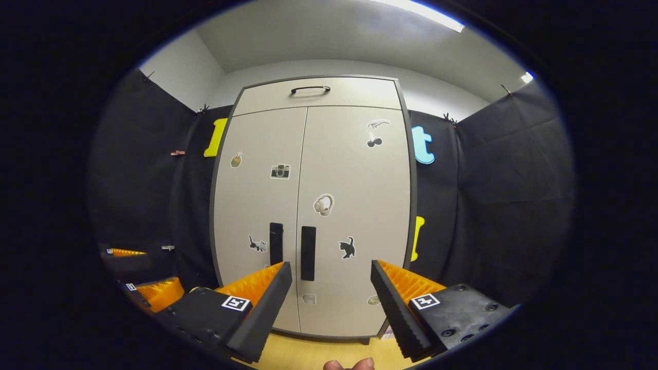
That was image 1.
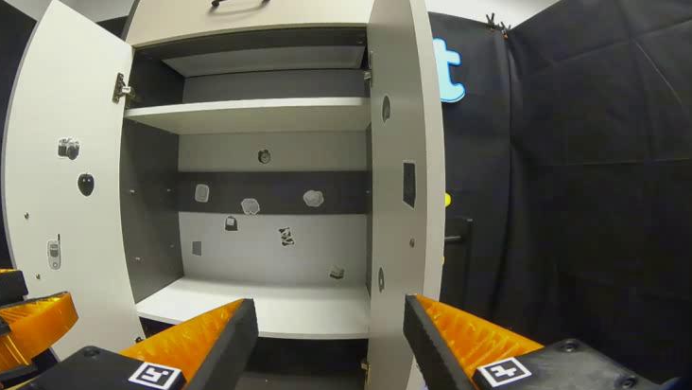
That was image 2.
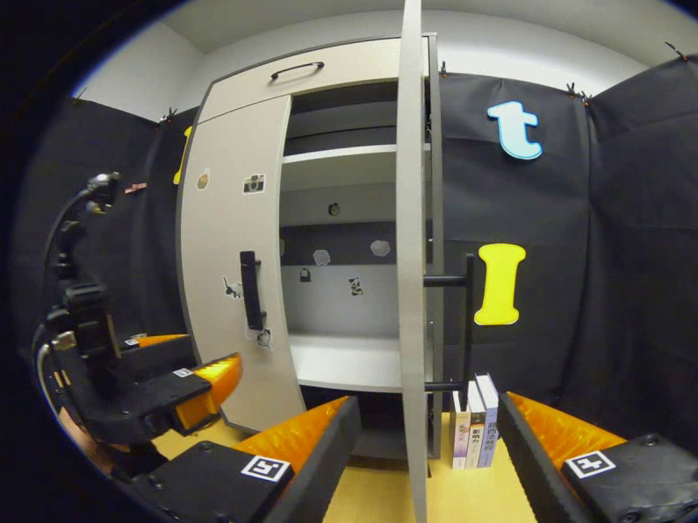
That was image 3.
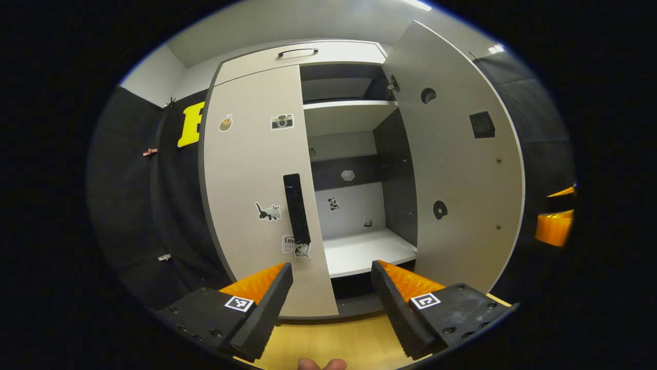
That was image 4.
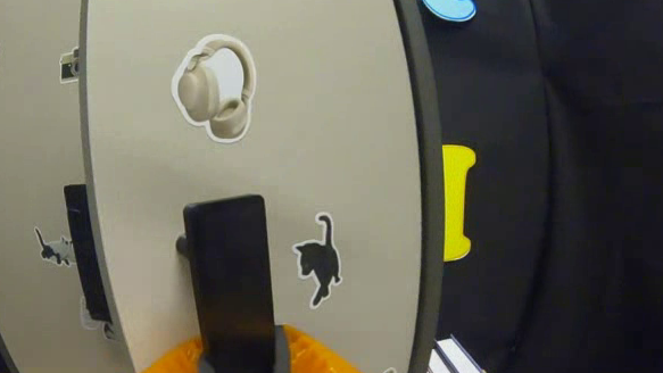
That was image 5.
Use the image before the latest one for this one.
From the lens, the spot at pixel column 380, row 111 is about 16.5 in away.
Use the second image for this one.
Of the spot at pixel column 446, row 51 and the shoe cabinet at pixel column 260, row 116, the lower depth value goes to the shoe cabinet at pixel column 260, row 116.
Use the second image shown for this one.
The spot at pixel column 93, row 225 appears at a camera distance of 14.2 in.
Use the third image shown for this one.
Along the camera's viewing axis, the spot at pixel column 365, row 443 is 20.1 in out.
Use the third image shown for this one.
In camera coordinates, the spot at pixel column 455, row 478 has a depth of 14.9 in.
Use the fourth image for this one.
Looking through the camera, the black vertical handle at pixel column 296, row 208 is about 11.6 in away.
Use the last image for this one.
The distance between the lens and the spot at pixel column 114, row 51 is 3.4 in.
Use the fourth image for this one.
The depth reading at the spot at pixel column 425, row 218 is 13.7 in.
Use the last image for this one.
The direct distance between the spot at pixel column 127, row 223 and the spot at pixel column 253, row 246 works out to 1.5 in.
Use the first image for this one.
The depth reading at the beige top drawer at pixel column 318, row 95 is 15.7 in.
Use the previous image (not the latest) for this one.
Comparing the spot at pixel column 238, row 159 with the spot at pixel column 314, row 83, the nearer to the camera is the spot at pixel column 238, row 159.
